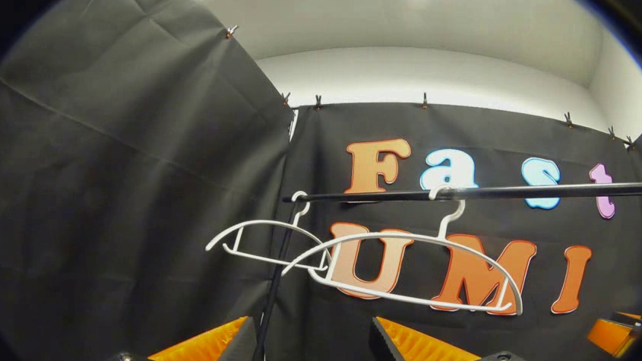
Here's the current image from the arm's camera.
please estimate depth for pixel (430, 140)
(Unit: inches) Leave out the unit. 26.1
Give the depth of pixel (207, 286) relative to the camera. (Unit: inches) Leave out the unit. 17.2
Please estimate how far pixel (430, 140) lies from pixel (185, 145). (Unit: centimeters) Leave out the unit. 63.7
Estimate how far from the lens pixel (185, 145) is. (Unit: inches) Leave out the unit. 16.9
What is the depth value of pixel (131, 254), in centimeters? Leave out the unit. 29.7
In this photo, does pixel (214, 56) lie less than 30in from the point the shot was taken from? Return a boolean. True
